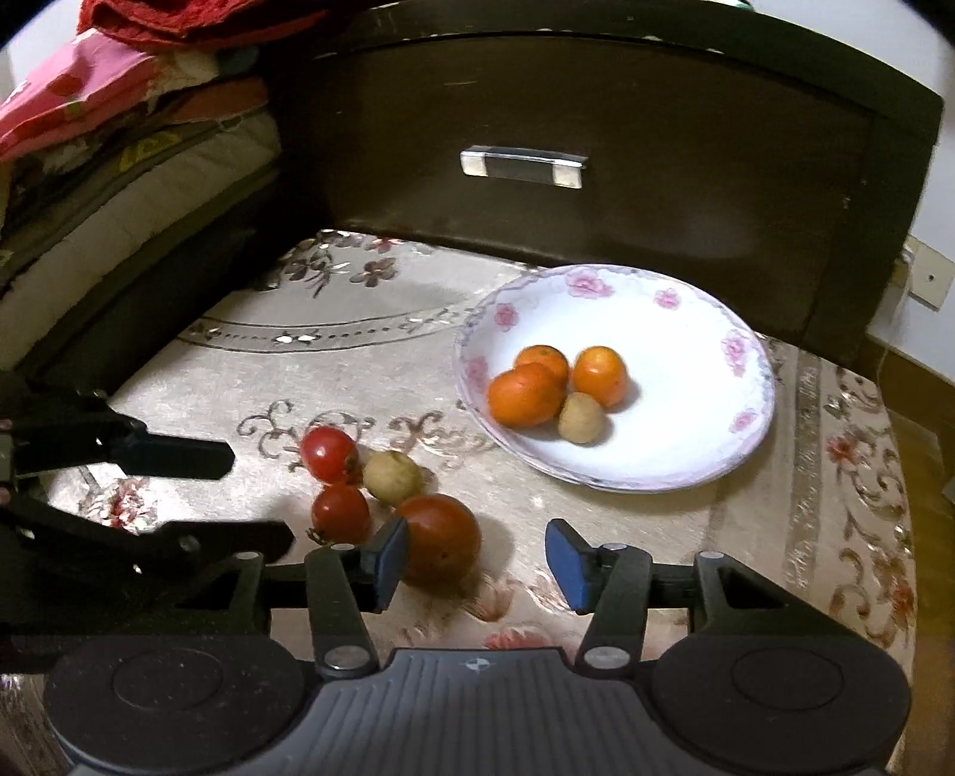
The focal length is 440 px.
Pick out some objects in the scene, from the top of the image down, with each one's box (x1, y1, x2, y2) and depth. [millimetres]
white floral plate: [454, 264, 775, 492], 231 mm
orange tangerine: [514, 344, 569, 386], 233 mm
orange tangerine: [572, 346, 629, 409], 217 mm
orange tangerine: [487, 362, 565, 427], 202 mm
red cherry tomato: [300, 426, 361, 484], 213 mm
red cherry tomato: [312, 484, 372, 545], 190 mm

